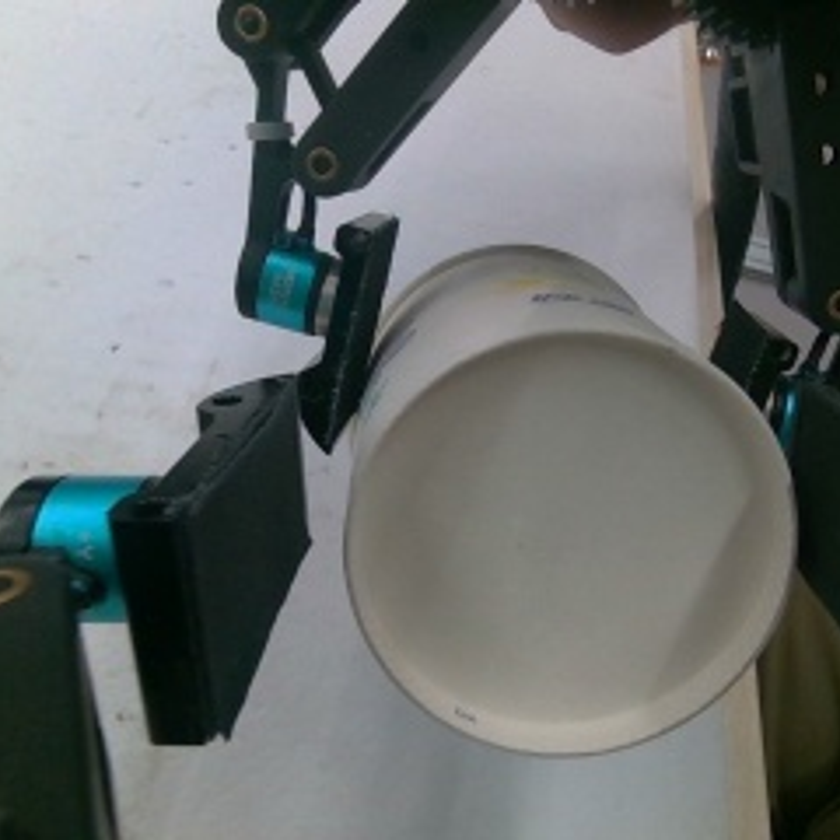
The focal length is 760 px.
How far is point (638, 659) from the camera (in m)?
0.087
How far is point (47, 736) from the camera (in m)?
0.052
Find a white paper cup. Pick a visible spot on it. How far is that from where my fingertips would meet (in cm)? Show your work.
Where the fingertips would meet: pixel (541, 469), depth ≈ 11.4 cm
White paper cup: pixel (572, 512), depth ≈ 8.3 cm
Ahead = object depth - fingertip depth = 8.3 - 11.4 = -3.1 cm
Right of the fingertips ≈ 0.1 cm
Down from the fingertips ≈ 0.3 cm
Straight-line distance = √(ahead² + right² + down²) = √((-3.1)² + 0.1² + 0.3²) = 3.1 cm
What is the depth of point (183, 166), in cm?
30.3
